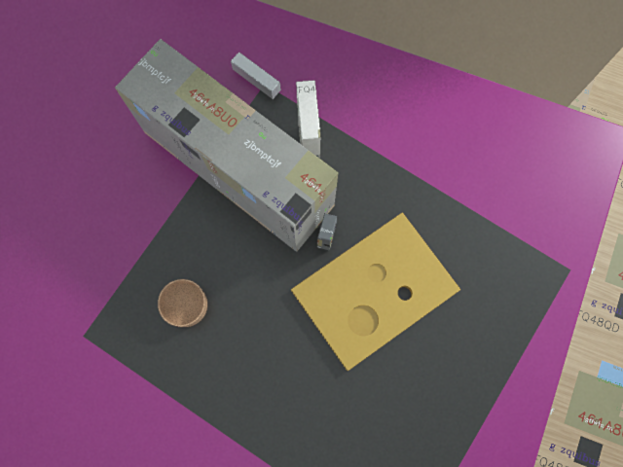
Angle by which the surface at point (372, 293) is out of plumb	90 deg
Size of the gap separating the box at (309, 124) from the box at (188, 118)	0.006 metres
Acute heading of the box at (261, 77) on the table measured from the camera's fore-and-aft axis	51 deg
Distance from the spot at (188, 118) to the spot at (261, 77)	0.152 metres
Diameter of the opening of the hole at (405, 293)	0.017 metres
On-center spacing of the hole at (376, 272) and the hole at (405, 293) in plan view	0.038 metres
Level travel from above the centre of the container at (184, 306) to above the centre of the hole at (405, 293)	0.243 metres
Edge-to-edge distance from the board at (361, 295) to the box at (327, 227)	0.013 metres
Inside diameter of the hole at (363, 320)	0.034 metres
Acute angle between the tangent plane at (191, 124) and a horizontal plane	0 deg
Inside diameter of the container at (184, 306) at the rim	0.048 metres
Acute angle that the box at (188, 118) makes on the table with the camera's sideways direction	39 deg
